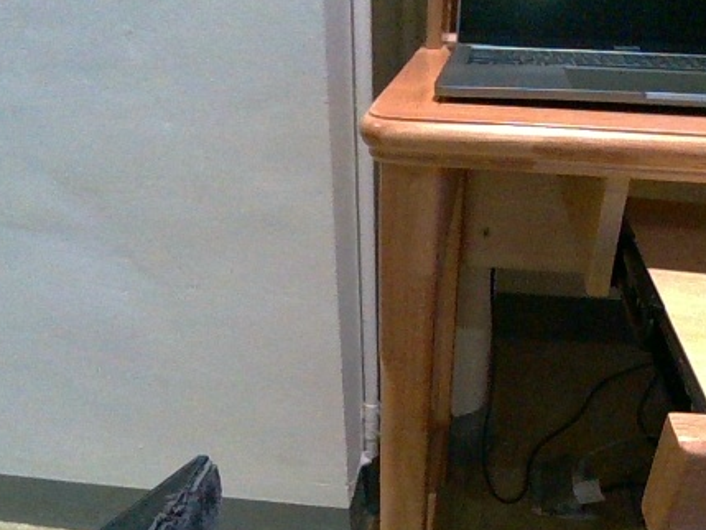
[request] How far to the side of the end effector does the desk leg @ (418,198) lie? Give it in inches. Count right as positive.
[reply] -0.4
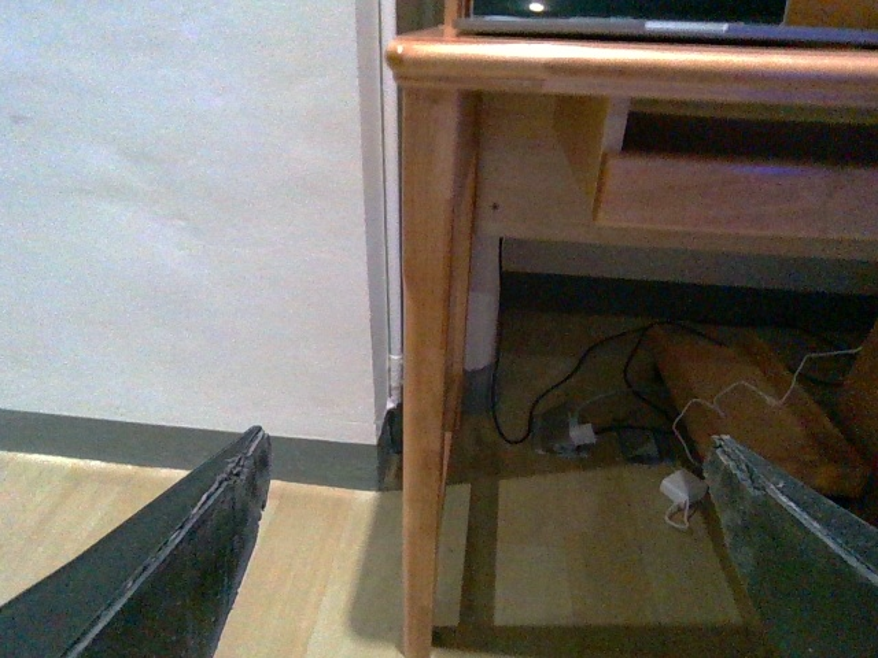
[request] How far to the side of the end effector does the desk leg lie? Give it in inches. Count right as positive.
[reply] -0.4
